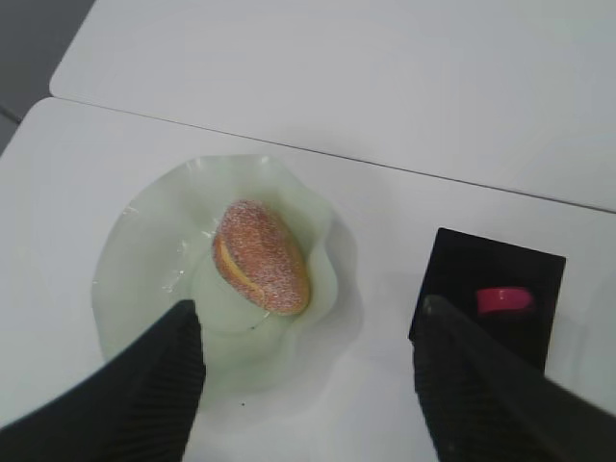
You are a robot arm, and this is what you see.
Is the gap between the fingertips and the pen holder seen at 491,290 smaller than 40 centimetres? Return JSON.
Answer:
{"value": true}
